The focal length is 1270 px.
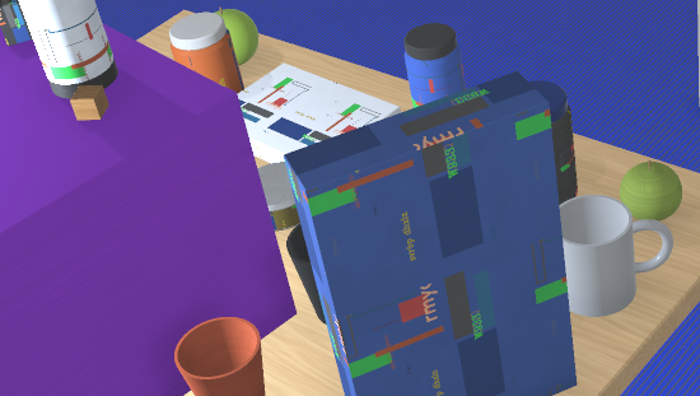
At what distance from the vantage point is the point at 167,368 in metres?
1.162

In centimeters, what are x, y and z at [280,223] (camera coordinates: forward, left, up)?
(134.9, 7.3, -2.7)

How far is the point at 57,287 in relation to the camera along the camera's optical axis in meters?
1.046

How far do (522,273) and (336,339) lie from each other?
15.8 cm

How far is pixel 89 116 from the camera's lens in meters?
1.098

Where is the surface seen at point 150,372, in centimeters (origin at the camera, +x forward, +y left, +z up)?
(115.0, 17.9, -15.7)

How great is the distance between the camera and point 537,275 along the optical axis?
1.021 meters

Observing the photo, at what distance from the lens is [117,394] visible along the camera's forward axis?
3.718 feet

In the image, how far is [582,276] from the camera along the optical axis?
114.7cm

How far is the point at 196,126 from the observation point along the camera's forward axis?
1.079 meters

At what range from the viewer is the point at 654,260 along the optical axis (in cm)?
117.7

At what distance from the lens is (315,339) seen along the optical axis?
1.217 m

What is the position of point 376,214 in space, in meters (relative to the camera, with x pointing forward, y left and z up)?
(0.930, -0.019, -0.012)
